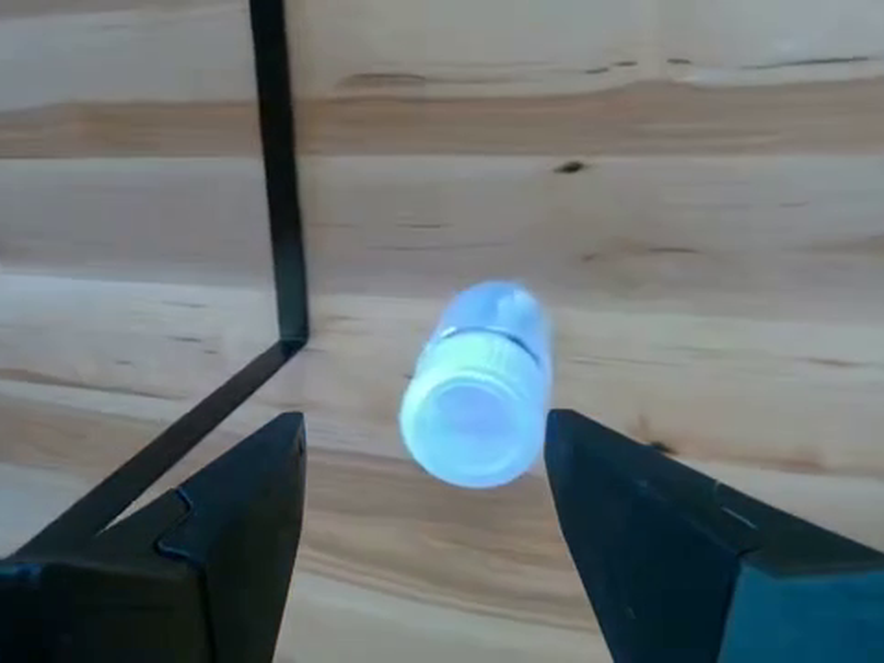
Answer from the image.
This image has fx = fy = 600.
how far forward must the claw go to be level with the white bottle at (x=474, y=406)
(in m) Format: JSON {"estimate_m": 0.017}
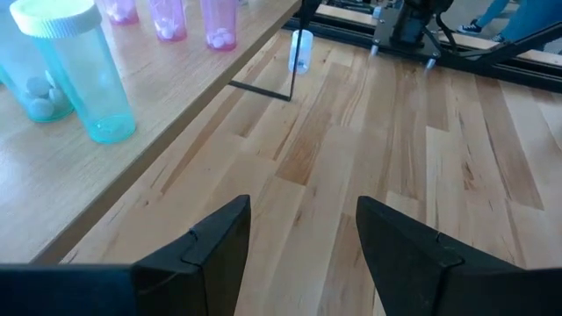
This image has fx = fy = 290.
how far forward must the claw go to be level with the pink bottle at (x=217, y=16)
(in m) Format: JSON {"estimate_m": 0.121}
